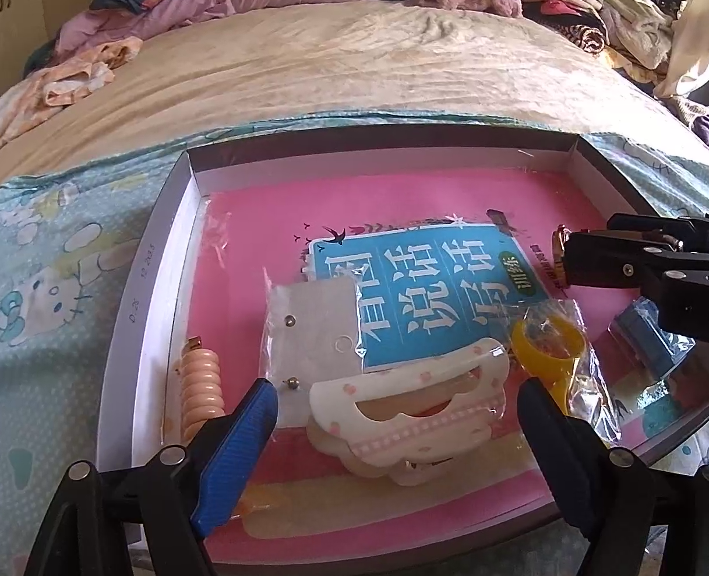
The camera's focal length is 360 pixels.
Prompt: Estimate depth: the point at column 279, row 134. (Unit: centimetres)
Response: Around 21.6 cm.

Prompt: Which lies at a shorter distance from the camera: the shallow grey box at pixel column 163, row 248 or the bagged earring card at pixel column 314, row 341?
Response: The bagged earring card is in front.

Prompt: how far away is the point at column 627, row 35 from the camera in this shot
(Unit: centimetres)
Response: Somewhere near 91.3 cm.

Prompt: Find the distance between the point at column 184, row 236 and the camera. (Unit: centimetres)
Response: Its depth is about 19.6 cm.

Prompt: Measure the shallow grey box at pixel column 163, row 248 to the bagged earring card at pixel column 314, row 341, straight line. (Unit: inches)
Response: About 3.9 in apart.

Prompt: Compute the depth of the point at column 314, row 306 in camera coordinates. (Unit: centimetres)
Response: Looks like 15.7 cm.

